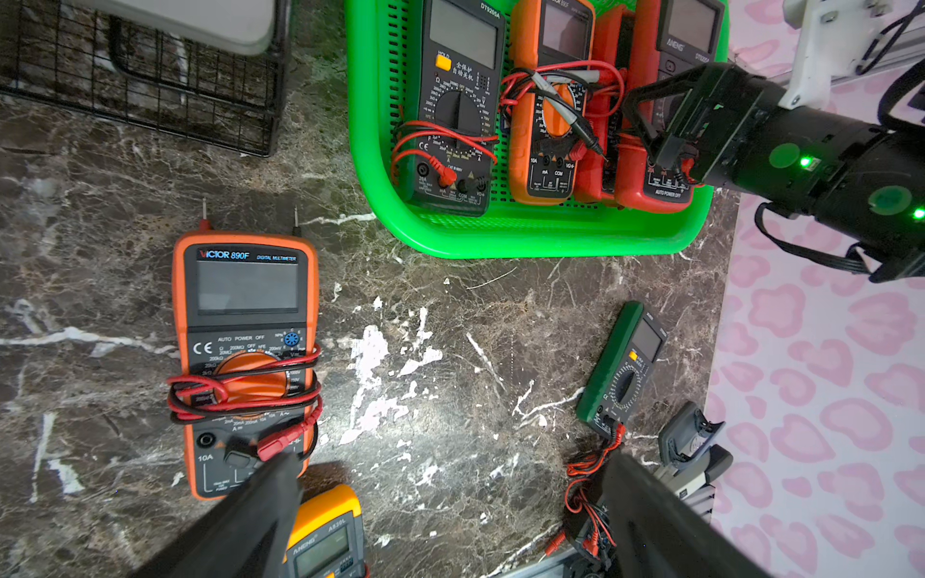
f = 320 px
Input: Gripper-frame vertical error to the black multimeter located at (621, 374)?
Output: Down: 19.8 centimeters
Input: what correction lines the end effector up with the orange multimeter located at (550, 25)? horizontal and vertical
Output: Right: 8.4 centimeters; up: 15.1 centimeters
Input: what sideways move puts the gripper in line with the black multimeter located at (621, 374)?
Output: Right: 22.2 centimeters
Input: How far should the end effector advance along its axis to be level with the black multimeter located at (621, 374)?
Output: 26.8 centimeters
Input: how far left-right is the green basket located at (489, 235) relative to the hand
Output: Right: 2.6 centimeters
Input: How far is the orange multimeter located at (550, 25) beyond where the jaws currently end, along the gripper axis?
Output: 27.9 centimeters
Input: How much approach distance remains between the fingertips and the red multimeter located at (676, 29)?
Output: 27.8 centimeters
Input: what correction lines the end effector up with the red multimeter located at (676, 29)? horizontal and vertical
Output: Right: 19.2 centimeters; up: 14.9 centimeters
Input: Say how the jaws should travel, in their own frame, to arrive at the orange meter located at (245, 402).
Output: Left: 13.0 centimeters; down: 6.4 centimeters; forward: 8.9 centimeters
